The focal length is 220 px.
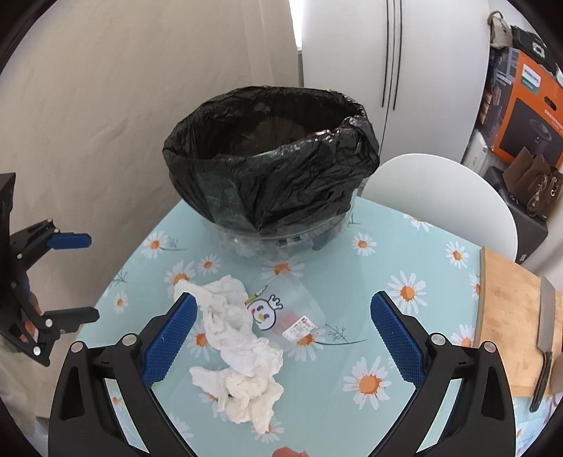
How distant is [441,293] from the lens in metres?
0.25

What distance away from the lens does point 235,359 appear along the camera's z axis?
0.19m

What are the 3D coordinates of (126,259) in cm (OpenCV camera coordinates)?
(-46.4, 7.7, 52.9)

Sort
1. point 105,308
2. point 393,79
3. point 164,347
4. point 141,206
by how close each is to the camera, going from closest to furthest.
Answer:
1. point 164,347
2. point 105,308
3. point 141,206
4. point 393,79

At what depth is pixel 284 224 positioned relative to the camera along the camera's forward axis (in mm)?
177

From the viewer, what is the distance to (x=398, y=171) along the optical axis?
1.230 ft

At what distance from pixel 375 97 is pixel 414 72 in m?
0.28

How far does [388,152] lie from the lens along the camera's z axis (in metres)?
1.11

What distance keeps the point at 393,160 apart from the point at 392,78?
2.673 ft

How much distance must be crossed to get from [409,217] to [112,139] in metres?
0.67

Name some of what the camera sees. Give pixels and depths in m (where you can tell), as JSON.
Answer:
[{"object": "bench", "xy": [387, 352]}, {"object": "clear plastic cup", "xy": [289, 309]}, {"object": "lined bin", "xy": [271, 158], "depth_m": 0.144}]

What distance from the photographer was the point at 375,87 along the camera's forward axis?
85.7 cm

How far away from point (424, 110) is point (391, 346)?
1207 millimetres

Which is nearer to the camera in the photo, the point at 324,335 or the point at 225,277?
the point at 324,335

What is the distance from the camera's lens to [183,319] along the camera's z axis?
9.2cm

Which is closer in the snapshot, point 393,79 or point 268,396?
point 268,396

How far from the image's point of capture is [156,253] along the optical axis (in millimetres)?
344

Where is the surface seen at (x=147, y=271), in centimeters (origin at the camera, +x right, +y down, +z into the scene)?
(-23.2, 6.6, 32.2)
